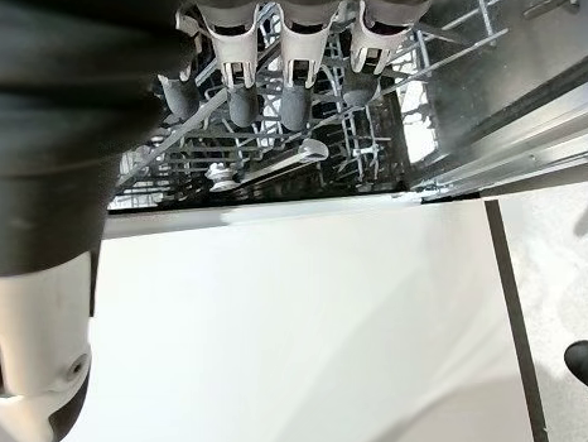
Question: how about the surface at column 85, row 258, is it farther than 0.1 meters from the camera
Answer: No

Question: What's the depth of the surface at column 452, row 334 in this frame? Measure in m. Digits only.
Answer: 0.550

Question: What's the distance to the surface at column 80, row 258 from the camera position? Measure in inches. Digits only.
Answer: 2.4

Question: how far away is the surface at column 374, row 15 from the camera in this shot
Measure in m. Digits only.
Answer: 0.123

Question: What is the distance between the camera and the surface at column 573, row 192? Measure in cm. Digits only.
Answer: 66.8

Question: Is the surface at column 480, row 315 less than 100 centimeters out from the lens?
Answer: Yes

